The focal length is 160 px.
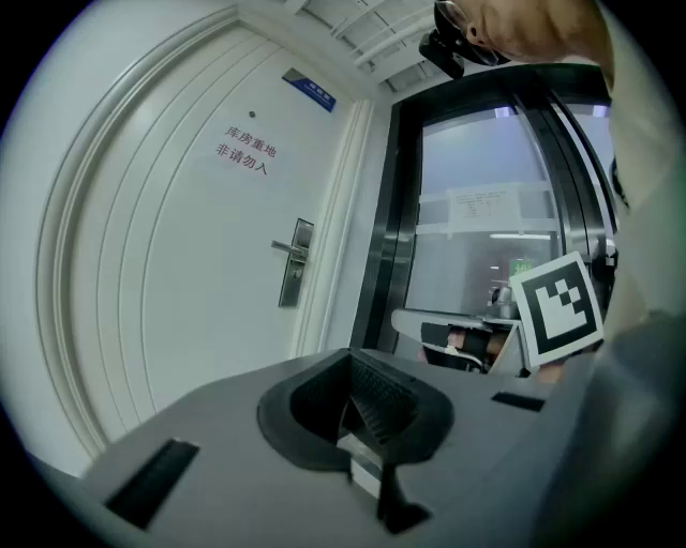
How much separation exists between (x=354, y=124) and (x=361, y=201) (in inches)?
17.58

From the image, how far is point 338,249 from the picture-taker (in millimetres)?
654

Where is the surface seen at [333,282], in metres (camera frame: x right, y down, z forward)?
(-0.044, 0.037, 0.649)

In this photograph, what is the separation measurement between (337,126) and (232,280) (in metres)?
0.85

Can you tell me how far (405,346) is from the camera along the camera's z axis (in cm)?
69.5

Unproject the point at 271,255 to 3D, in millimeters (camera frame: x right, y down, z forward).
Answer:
(-250, -60, 524)

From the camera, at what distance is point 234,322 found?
0.45 metres

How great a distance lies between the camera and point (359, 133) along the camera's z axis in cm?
69.3

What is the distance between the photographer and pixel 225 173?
388 millimetres

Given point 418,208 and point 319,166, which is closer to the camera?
point 319,166

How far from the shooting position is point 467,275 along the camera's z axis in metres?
0.61

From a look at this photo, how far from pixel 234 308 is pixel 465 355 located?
0.56m

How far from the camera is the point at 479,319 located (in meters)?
0.10

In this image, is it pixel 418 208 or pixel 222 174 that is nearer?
pixel 222 174

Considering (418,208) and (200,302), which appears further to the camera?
(418,208)

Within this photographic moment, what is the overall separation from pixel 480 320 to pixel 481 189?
905mm

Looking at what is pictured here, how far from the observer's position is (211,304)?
0.40 m
